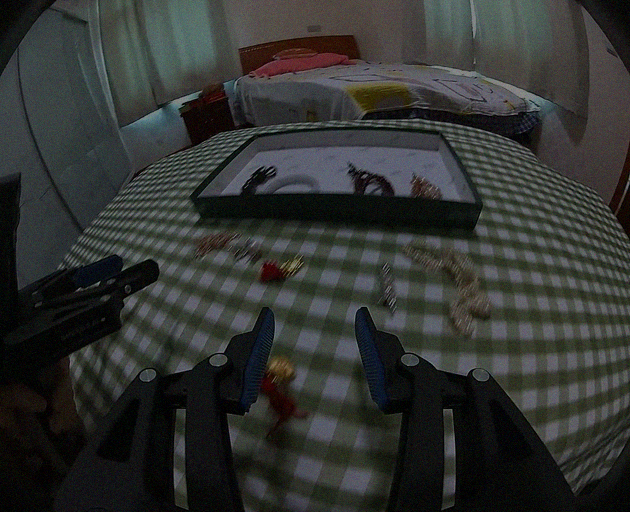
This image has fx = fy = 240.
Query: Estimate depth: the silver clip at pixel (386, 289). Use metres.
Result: About 0.180 metres
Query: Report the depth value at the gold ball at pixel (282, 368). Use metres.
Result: About 0.146 metres
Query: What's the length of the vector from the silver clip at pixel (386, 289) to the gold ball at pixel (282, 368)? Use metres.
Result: About 0.096 metres
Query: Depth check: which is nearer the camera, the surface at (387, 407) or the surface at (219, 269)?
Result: The surface at (387, 407)
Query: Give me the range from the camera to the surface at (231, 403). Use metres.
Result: About 0.063 metres
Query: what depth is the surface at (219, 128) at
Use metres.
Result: About 1.899 metres
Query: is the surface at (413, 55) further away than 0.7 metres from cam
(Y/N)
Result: Y
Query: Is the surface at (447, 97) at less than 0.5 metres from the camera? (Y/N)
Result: N
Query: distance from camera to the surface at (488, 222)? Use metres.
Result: About 0.219 metres
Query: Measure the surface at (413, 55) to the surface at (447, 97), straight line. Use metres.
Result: About 1.461 metres
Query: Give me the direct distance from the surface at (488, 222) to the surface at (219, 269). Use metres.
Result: About 0.289 metres
